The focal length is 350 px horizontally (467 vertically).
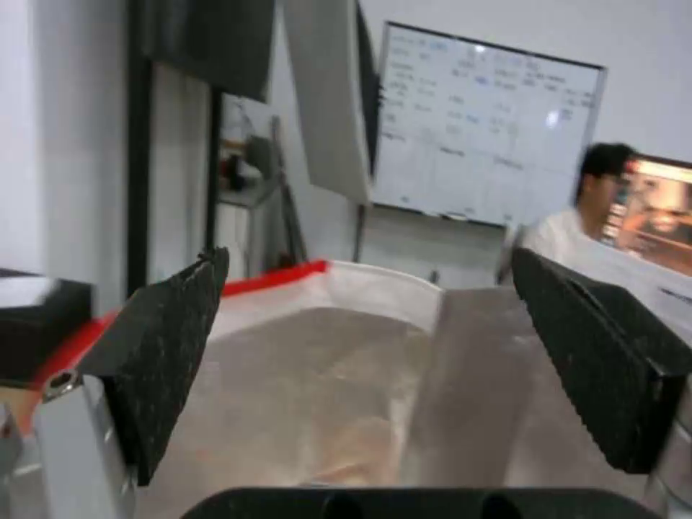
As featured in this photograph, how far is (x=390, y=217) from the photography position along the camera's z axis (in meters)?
2.826

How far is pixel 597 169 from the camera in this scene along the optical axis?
158.4 centimetres

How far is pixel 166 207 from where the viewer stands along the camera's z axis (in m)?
1.094

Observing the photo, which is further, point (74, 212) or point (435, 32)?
point (435, 32)

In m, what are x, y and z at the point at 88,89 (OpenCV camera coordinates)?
(-0.512, -0.251, 0.690)

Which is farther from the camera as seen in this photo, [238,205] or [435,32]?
[435,32]

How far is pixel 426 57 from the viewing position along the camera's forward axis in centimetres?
243.1

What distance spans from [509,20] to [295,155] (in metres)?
1.704

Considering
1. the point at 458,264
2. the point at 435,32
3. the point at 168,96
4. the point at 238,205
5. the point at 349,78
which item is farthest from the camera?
the point at 458,264

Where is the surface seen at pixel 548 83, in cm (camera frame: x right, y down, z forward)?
(143.9, -93.8, 249.9)

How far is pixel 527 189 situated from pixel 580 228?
107.2cm

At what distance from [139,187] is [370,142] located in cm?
107.2

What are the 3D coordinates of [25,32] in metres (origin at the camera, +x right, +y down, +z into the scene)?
(-0.512, -0.270, 0.558)

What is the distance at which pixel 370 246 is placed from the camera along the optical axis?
287.5cm

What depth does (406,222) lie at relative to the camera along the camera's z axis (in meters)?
2.839

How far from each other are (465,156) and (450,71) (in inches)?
18.02

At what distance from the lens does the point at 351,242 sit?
113.91 inches

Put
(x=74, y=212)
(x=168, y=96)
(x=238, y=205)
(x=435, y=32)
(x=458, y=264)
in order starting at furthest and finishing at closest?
1. (x=458, y=264)
2. (x=435, y=32)
3. (x=238, y=205)
4. (x=168, y=96)
5. (x=74, y=212)

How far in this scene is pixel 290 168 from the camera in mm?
2770

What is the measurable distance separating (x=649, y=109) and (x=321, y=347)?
334.9 centimetres

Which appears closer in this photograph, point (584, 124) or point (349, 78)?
point (349, 78)

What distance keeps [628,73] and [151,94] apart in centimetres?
314.6

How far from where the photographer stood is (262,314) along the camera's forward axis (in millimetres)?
250
